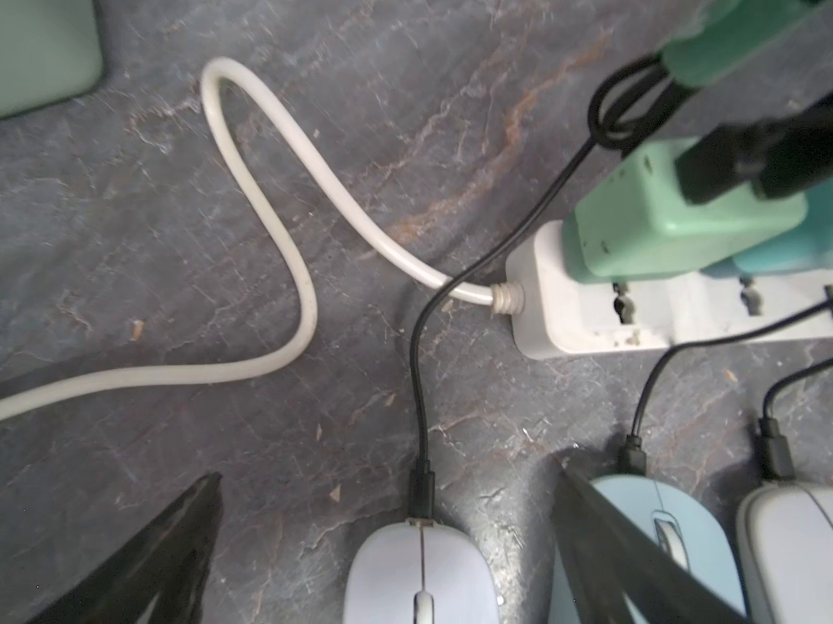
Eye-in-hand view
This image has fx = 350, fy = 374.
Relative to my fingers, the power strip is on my right.
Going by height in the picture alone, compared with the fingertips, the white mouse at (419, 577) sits lower.
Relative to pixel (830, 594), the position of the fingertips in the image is higher.
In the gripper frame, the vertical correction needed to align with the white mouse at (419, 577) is 2.0 inches down.
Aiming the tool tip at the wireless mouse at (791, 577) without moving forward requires 5.7 inches to the right and 2.0 inches down.
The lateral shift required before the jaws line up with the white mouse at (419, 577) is 0.5 inches to the right.
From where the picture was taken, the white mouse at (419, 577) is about 4.9 inches away.
